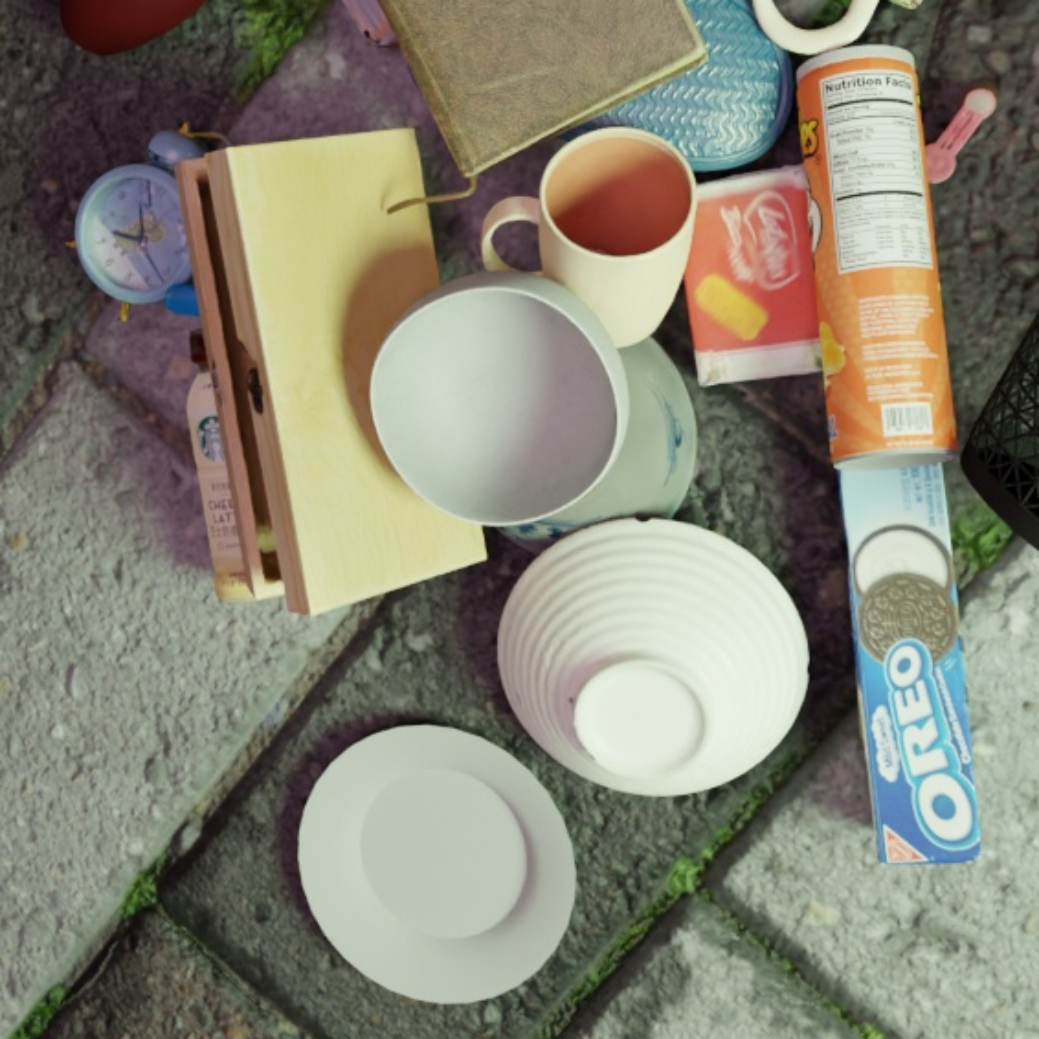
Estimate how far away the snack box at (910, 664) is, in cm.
91.8
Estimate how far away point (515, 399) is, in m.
0.855
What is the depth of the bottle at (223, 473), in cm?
100.1
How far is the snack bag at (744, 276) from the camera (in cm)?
92.5
